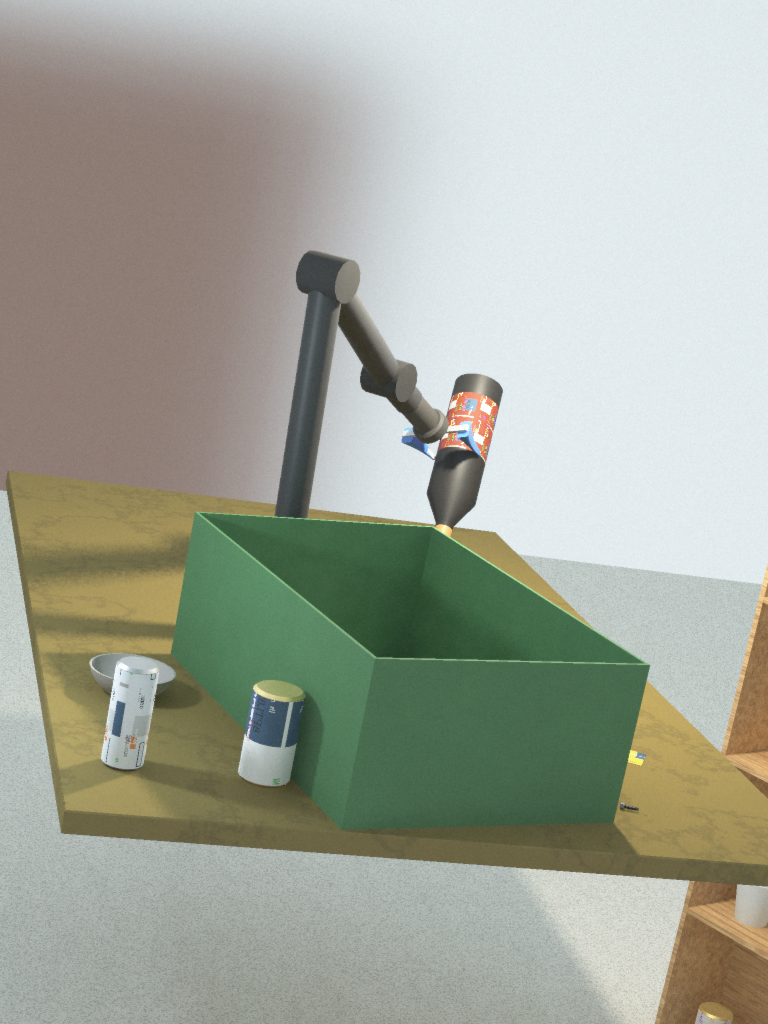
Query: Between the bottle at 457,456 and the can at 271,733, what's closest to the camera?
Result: Looks like the can.
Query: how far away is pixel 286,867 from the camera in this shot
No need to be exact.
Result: It's 415 centimeters away.
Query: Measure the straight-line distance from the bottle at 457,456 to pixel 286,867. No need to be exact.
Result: About 131 centimeters.
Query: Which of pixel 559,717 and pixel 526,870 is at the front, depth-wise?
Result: That would be pixel 559,717.
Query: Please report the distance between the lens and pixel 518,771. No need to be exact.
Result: It's about 235 centimeters away.
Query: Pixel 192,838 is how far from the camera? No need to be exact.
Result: 221 centimeters from the camera.
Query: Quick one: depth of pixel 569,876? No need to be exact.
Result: Roughly 440 centimeters from the viewpoint.
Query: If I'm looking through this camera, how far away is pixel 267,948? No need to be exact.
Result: Depth: 376 centimeters.
